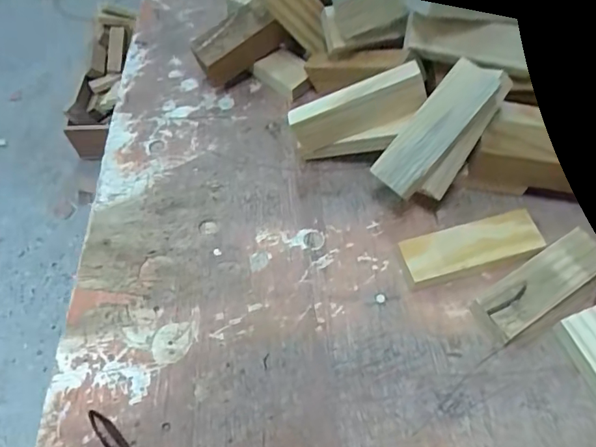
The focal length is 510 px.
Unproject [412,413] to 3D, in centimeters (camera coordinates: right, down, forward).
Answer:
(9.0, 15.0, 40.2)

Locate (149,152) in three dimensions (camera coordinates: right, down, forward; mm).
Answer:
(-159, -77, 546)

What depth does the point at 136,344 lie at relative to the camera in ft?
1.428

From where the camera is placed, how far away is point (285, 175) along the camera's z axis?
52.3cm

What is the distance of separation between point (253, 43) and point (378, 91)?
0.176 m

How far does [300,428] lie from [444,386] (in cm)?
12.0

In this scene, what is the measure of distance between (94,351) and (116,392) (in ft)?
0.139

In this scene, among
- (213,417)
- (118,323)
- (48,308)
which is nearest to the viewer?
(213,417)

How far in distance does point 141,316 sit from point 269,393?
0.133m

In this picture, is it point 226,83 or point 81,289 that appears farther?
point 226,83

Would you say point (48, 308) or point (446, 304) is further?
point (48, 308)

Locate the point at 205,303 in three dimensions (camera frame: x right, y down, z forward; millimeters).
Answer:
(-83, 72, 456)

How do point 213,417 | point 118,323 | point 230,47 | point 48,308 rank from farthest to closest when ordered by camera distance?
1. point 48,308
2. point 230,47
3. point 118,323
4. point 213,417

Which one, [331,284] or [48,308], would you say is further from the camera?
[48,308]

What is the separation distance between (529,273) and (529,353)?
0.225 feet

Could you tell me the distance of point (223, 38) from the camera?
54.4 centimetres

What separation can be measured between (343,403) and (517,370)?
5.75 inches

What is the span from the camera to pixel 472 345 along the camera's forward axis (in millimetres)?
429

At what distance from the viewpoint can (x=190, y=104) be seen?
58.7cm

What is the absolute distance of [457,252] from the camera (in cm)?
45.5

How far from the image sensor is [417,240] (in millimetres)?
461

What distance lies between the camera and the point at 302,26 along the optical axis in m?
0.600

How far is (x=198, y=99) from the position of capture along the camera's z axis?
58.2cm
